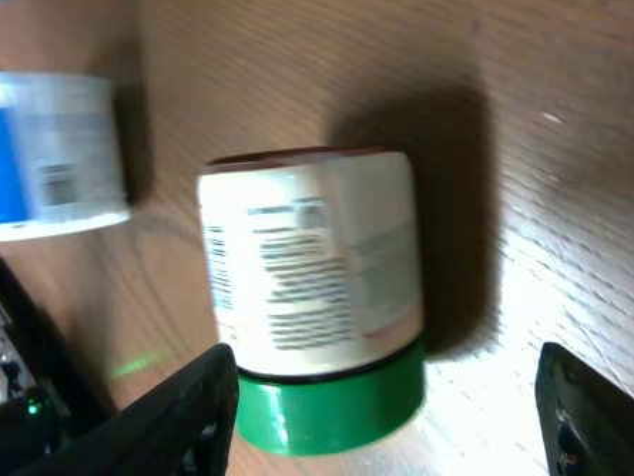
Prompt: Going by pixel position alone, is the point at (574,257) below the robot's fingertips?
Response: No.

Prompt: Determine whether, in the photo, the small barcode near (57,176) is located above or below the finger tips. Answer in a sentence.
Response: The small barcode near (57,176) appears above the finger tips in the photo.

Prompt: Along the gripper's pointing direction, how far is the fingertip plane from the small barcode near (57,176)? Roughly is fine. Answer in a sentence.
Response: In the gripper's forward direction, the gap from the tips to the small barcode near (57,176) measures 16 cm.

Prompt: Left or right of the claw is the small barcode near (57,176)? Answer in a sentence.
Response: Relative to the end effector, the small barcode near (57,176) falls on the left.

